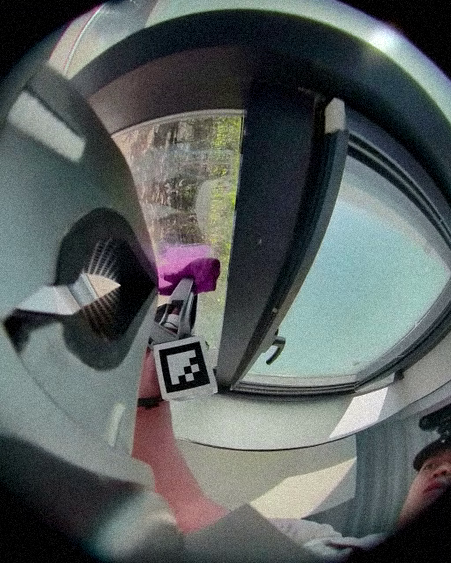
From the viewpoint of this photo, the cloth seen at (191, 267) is 0.244 metres away.
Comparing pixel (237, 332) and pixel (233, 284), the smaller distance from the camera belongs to pixel (233, 284).
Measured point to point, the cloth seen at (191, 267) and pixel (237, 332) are 0.166 metres apart.
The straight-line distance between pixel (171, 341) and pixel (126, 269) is 0.110 metres.
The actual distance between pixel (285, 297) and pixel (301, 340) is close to 0.265 metres.
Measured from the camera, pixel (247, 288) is 0.199 metres away.
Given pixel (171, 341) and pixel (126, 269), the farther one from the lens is pixel (171, 341).
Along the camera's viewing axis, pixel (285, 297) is 0.173 metres out.
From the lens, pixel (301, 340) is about 0.342 metres away.
